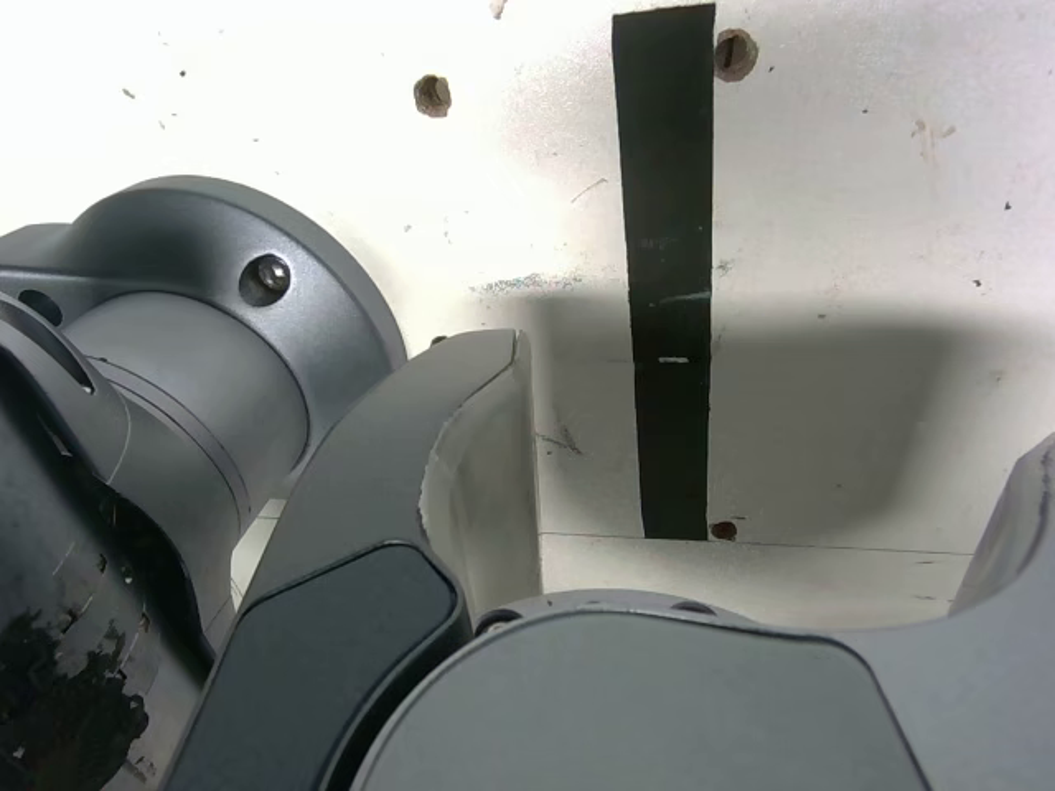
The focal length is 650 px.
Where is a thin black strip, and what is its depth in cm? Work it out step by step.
Location: (670, 262)
Edges: (628, 271), (711, 271)
Span in pixels = 711 - 628 = 83 px
Actual span: about 2.0 cm
Depth = focal length * actual span / span in pixels = 650 * 2.0 / 83 = 15.7 cm
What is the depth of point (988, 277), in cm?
14.3
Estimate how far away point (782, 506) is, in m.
0.193
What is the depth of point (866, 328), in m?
0.156
